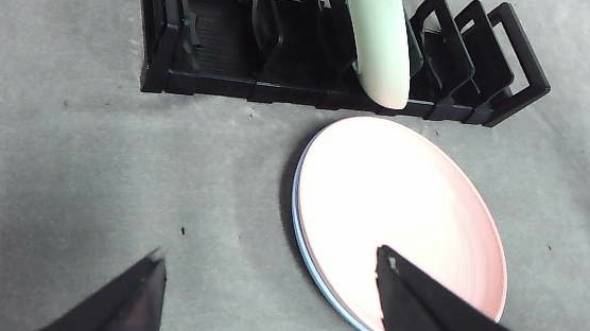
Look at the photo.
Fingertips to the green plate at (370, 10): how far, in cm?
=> The fingertips are 25.7 centimetres from the green plate at (370, 10).
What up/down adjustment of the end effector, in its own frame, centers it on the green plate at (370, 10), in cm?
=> For the arm to point straight at the green plate at (370, 10), its up/down shift in the gripper's frame is 4.3 centimetres up.
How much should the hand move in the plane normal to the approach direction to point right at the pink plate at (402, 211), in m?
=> In the tool frame, pointing the fingers straight at the pink plate at (402, 211) calls for a shift of 0.117 metres right and 0.137 metres down.
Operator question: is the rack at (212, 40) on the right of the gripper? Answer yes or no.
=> No.
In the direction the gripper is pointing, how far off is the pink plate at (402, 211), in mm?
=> Around 283 millimetres to go.
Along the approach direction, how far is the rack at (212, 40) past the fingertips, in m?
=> That'd be 0.321 metres.
